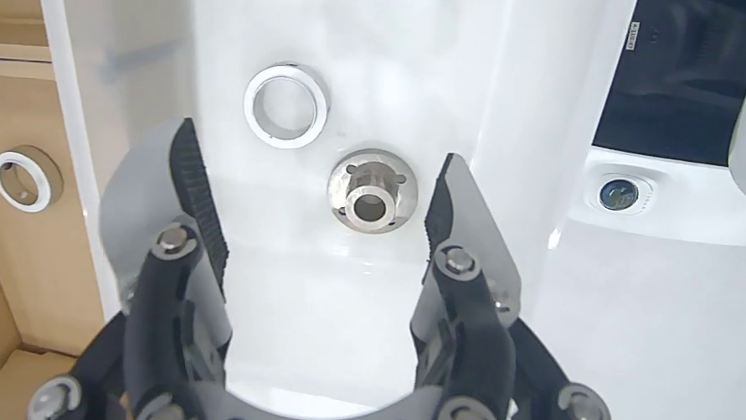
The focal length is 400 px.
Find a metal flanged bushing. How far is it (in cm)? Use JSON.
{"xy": [369, 187], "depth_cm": 22.5}
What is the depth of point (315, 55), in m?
0.227
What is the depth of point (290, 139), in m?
0.236
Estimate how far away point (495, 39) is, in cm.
20.7
